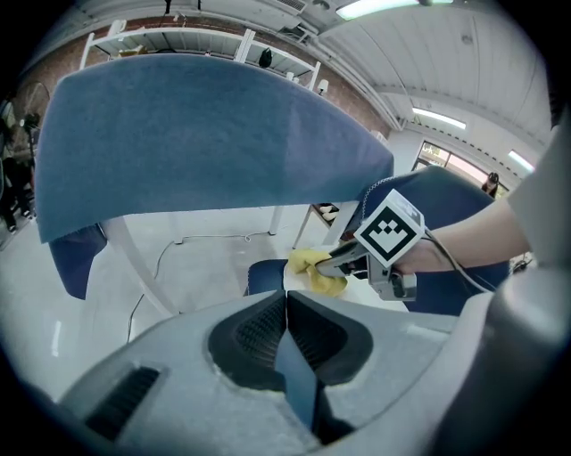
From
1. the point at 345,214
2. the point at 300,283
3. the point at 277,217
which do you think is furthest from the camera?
the point at 277,217

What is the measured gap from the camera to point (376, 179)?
0.378m

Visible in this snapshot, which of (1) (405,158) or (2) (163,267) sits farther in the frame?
(1) (405,158)

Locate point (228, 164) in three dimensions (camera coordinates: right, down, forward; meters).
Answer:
(-0.079, -0.083, 0.167)

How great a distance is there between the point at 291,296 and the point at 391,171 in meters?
0.512

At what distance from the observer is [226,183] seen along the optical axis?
179 mm

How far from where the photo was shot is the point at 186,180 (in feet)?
0.485

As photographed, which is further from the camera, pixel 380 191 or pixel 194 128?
pixel 380 191

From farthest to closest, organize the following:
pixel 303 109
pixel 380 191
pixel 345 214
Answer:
pixel 345 214, pixel 380 191, pixel 303 109

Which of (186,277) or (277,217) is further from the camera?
(277,217)

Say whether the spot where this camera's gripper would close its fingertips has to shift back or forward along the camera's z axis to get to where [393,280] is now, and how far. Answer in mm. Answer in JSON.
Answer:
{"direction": "forward", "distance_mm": 58}

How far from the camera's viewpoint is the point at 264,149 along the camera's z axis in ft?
0.592

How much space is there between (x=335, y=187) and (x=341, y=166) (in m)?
0.053

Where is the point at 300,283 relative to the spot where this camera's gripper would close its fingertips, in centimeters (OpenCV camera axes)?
(2.2, 7.7, 17.3)

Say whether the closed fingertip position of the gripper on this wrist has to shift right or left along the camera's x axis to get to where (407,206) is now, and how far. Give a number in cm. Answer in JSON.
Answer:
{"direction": "right", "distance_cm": 16.0}

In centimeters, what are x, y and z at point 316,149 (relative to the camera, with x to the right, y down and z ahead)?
(5.4, -13.8, 22.3)

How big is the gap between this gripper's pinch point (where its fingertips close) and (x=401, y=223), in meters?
0.142

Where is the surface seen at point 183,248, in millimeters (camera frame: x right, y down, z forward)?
(-672, 151, 745)

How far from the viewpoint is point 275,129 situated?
17.1 cm

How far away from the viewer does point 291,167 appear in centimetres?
22.0

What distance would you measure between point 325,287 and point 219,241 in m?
0.836

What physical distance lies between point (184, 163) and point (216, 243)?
2.753 ft

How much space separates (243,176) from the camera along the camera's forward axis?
0.187 metres

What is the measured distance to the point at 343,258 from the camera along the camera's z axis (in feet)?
0.702

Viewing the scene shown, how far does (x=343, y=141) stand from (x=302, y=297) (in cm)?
28.9

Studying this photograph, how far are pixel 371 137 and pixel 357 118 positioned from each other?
4.100 meters

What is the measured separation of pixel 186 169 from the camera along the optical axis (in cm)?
14.1
